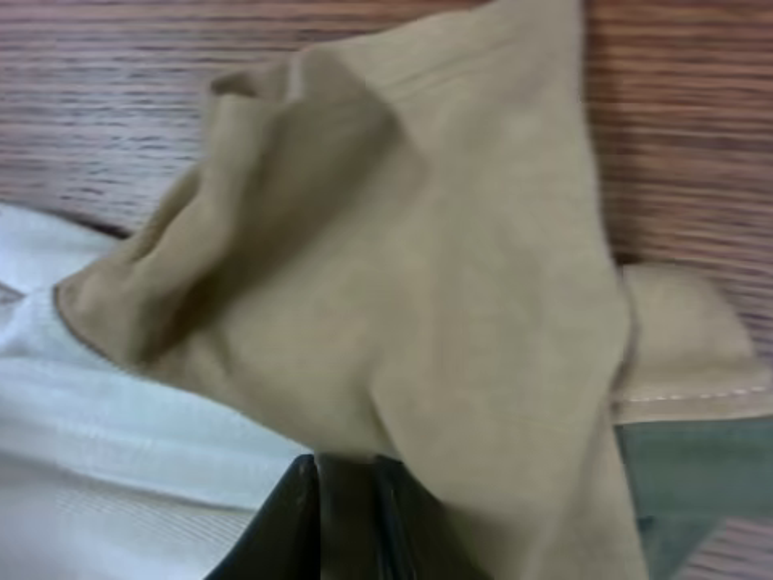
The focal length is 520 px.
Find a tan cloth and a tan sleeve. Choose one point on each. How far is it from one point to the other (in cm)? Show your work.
Tan cloth: at (359, 284), depth ≈ 9.7 cm
Tan sleeve: at (696, 377), depth ≈ 8.7 cm
Gap in the image plane ≈ 5.9 cm
Depth gap = 9.7 - 8.7 = 1.0 cm
Straight-line distance = sqrt(gap in the image plane^2 + depth gap^2) = sqrt(5.9^2 + 1.0^2) = 6.0 cm
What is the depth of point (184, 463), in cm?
10.5
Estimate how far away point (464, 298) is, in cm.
9.3
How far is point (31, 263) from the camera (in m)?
0.112
